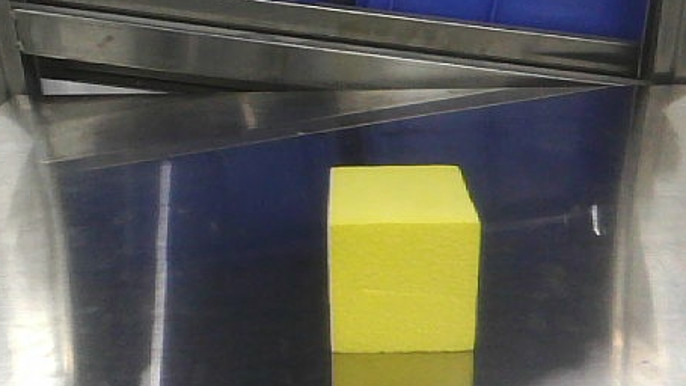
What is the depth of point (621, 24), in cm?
73.3
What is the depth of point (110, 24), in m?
0.678
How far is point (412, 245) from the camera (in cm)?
29.0
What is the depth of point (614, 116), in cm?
76.7
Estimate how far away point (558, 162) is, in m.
0.771
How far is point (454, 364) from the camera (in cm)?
31.0
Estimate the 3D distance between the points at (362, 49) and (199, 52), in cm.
15.3
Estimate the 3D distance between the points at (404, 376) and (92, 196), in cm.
60.6
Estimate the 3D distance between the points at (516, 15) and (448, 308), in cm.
49.8
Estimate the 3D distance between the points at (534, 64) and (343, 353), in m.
0.479
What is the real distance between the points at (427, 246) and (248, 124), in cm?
43.2
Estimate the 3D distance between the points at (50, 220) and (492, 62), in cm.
46.8
